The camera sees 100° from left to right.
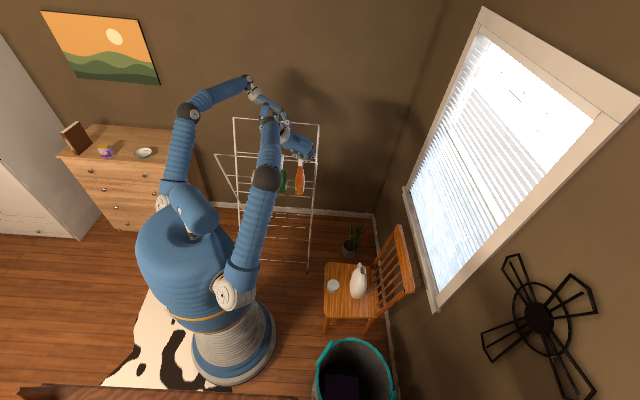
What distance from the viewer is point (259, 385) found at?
189.9 cm

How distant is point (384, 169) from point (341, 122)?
0.648 metres

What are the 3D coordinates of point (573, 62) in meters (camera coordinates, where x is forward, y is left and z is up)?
(0.761, -0.712, 0.386)

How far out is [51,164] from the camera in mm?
2231

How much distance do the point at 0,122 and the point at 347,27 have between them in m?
2.428

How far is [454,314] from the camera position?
1.277 m

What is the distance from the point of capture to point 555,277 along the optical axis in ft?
2.548

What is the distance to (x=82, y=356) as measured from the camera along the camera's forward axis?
6.352ft

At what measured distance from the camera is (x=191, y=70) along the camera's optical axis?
6.388 feet

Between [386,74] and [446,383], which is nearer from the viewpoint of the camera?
[446,383]

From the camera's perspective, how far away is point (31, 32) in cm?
180.2

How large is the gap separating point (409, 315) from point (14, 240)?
3541 mm

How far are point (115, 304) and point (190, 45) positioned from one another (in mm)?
2083

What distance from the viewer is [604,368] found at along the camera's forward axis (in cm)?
63.5

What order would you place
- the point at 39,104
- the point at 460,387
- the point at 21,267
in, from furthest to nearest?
the point at 21,267 > the point at 39,104 > the point at 460,387

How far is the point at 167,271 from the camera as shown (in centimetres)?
96.8

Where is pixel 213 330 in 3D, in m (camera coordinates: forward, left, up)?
(1.283, 0.505, -0.619)

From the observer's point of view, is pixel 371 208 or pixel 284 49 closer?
pixel 284 49

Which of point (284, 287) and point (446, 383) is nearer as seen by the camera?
point (446, 383)

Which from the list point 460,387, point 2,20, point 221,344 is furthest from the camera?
point 2,20

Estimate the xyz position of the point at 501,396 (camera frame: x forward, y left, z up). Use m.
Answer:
(0.946, -0.634, -0.687)

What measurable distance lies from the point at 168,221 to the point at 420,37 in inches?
71.75

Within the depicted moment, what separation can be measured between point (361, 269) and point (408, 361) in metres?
0.657
